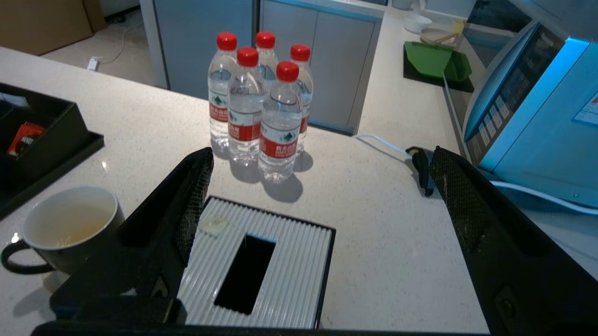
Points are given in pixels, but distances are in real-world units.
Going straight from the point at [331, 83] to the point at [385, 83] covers 0.837 meters.
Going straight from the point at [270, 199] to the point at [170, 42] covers 1.534 meters.
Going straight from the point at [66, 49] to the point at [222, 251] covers 2.830 meters.
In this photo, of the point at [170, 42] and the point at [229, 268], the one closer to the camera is the point at [229, 268].
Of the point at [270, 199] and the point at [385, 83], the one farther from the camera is the point at [385, 83].
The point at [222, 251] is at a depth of 0.259 meters.
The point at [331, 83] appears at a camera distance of 1.653 meters.
